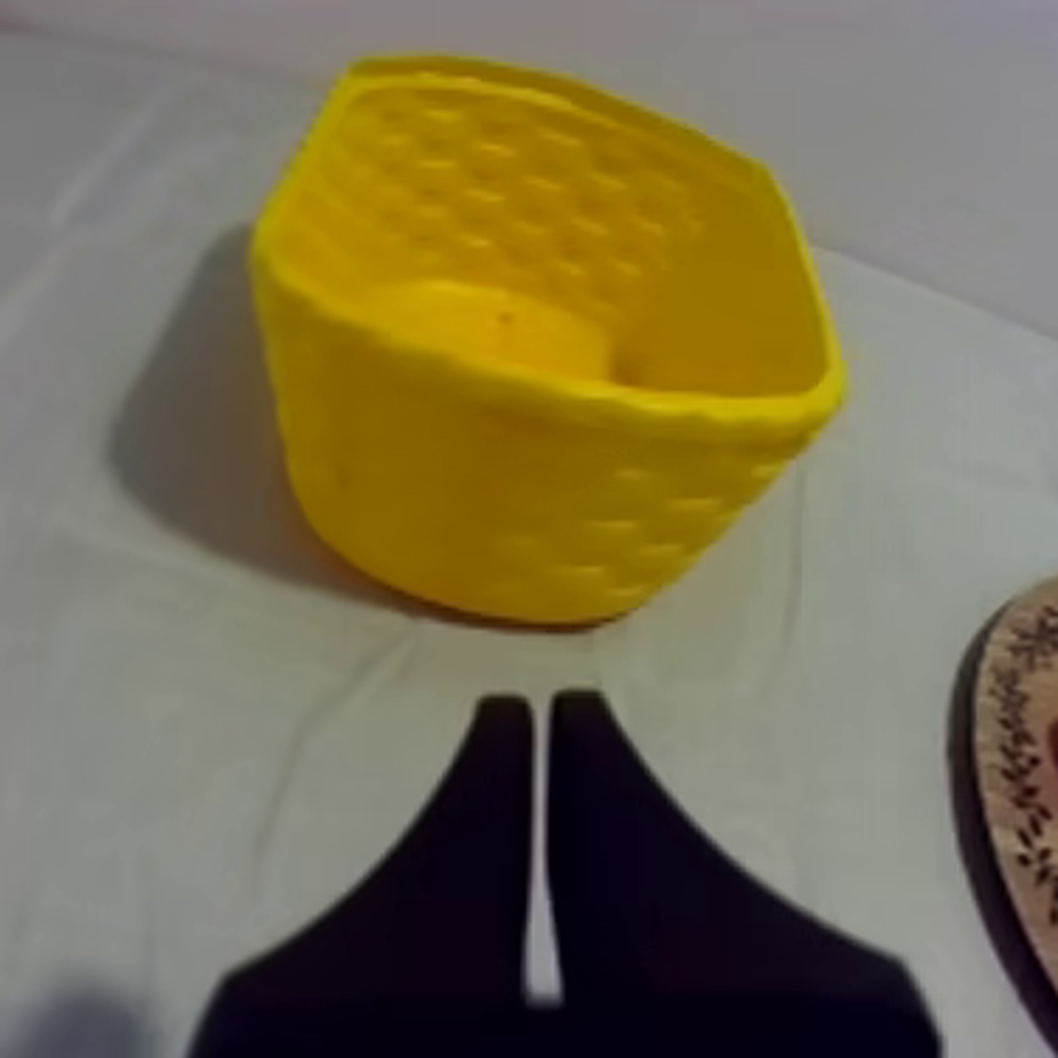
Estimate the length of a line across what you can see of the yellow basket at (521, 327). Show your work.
Actual span ≈ 17.7 cm
Edges: (255, 238), (787, 460)
Span in the image = sqrt((787 - 255)^2 + (460 - 238)^2) = 576 px
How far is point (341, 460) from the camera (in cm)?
33.5
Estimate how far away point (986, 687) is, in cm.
41.1
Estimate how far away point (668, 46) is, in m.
0.64
